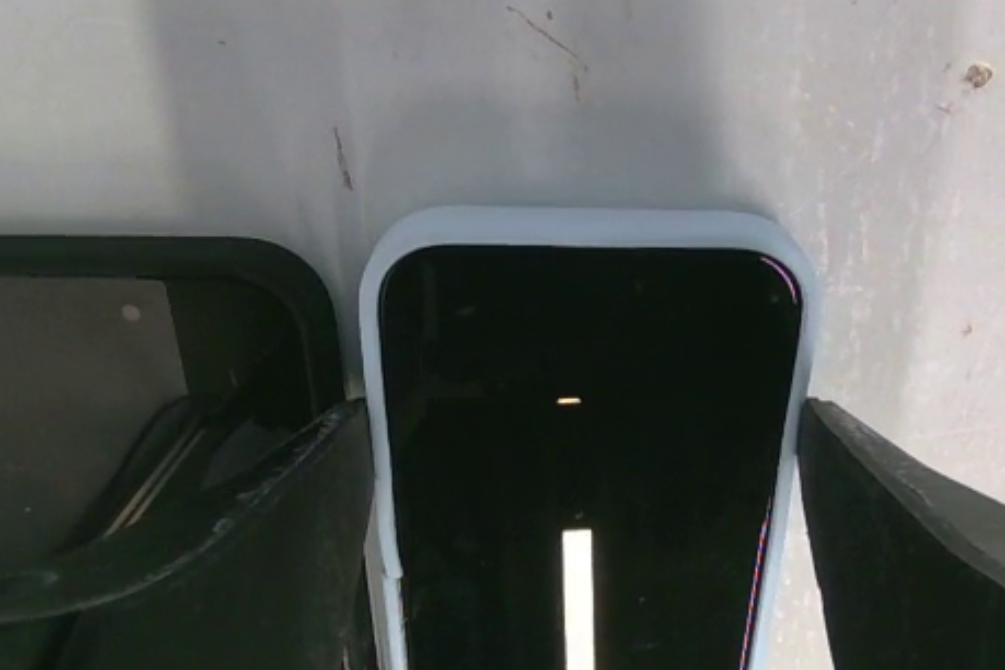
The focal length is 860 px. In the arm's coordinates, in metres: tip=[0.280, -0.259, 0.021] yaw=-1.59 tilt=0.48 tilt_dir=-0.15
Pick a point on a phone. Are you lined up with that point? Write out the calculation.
Phone: at (587, 375)
Going straight down, the gripper lands at: (587, 406)
Error right in the picture ≈ 0.000 m
Error up in the picture ≈ 0.006 m
Picture right, in the arm's axes = (cos(yaw), sin(yaw)) = (cos(-1.59), sin(-1.59)) = (-0.019, -1.000)
Picture up, in the arm's axes = (-sin(yaw), cos(yaw)) = (1.000, -0.019)
Move = error right × picture right + error up × picture up = 0.000 × (-0.019, -1.000) + 0.006 × (1.000, -0.019) = (0.006, 0.000) m
Target = tip + move = (0.280, -0.259) + (0.006, 0.000) = (0.286, -0.259) m
Length of the move = √(0.006² + 0.000²) = 0.006 m
Lined up (within 0.02 m)? 0.006 < 0.02, so yes
